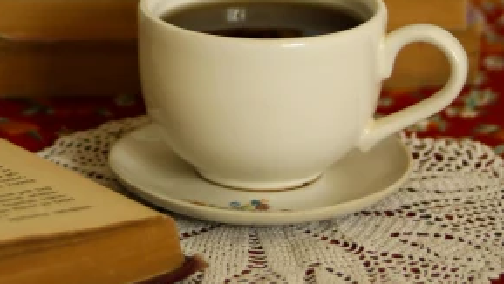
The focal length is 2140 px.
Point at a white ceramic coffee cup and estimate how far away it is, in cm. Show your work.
Location: (278, 79)
Edges: (142, 79), (463, 82)
Apparent span = sqrt((463 - 142)**2 + (82 - 79)**2) = 321 px
True span ~ 10.9 cm
Depth = focal length * true span / apparent span = 2140 * 10.9 / 321 = 72.7 cm
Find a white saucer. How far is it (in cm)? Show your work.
Location: (255, 206)
Edges: (112, 171), (395, 189)
Apparent span = sqrt((395 - 112)**2 + (189 - 171)**2) = 284 px
True span ~ 9.8 cm
Depth = focal length * true span / apparent span = 2140 * 9.8 / 284 = 73.8 cm
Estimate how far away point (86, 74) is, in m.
0.862
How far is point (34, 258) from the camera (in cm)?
67.0
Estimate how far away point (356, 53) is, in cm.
72.4
